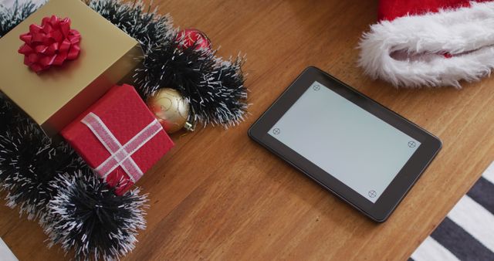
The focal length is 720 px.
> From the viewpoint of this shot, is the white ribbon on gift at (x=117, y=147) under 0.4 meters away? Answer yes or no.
No.
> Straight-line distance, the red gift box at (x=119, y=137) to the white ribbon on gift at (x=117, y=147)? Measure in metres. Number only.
0.01
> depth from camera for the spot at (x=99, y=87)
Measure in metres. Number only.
0.77
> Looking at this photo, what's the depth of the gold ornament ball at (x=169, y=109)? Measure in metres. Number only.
0.80
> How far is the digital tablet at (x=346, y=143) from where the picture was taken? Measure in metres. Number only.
0.80
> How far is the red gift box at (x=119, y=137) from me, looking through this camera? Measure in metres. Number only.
0.77
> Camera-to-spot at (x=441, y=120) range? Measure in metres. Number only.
0.81
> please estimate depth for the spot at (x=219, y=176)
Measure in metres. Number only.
0.80
